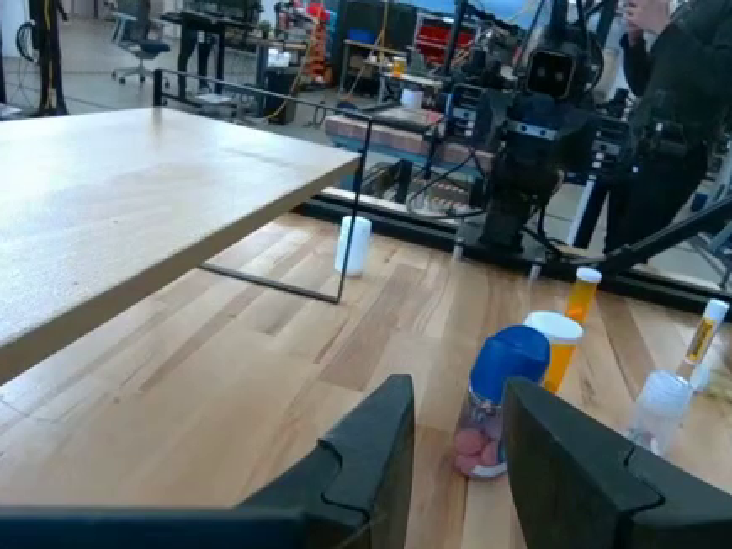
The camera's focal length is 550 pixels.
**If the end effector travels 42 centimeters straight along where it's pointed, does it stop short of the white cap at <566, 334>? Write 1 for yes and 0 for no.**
0

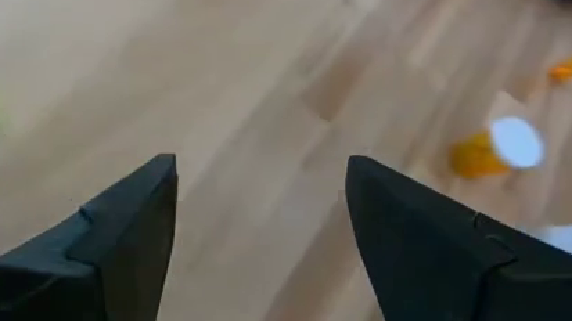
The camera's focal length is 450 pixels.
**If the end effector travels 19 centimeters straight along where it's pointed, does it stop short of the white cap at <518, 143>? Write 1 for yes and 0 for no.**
1

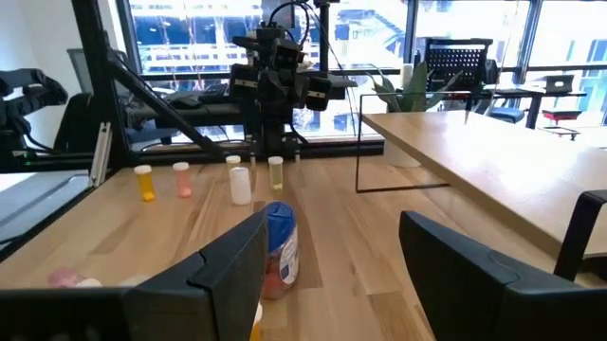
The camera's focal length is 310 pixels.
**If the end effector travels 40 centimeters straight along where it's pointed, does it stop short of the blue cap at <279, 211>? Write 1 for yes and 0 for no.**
0

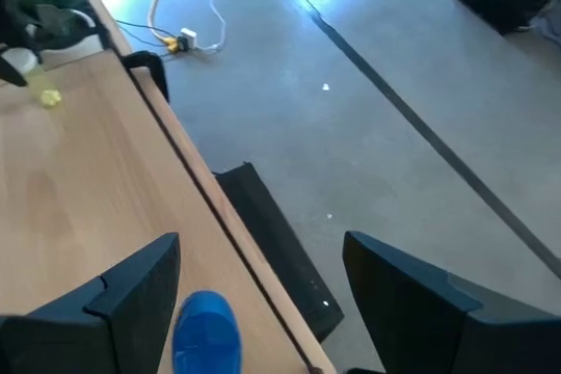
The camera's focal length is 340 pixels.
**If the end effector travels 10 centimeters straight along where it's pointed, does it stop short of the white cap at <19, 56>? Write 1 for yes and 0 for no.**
1

